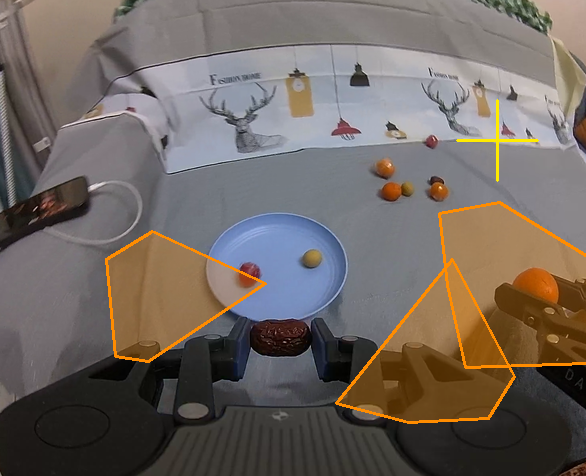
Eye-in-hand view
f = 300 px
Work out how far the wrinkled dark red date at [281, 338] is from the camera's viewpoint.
Roughly 13 cm from the viewpoint.
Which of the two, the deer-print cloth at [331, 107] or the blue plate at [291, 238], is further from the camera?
The deer-print cloth, it's more distant.
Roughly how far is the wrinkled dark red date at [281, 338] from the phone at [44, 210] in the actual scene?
roughly 35 cm
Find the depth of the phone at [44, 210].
It's about 28 cm away.
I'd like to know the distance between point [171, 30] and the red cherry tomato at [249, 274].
About 63 cm, straight-line.
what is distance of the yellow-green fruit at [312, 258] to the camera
It's roughly 42 cm from the lens.
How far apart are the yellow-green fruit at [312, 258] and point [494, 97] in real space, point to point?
roughly 91 cm
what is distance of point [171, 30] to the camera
About 55 cm from the camera.
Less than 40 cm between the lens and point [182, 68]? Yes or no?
No.
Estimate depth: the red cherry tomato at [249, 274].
40 cm from the camera.
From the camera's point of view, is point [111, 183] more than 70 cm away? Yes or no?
No.
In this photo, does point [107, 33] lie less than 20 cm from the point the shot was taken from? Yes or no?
No.
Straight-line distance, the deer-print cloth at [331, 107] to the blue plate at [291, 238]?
I get 44 cm.
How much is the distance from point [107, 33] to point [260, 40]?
They're about 41 cm apart.
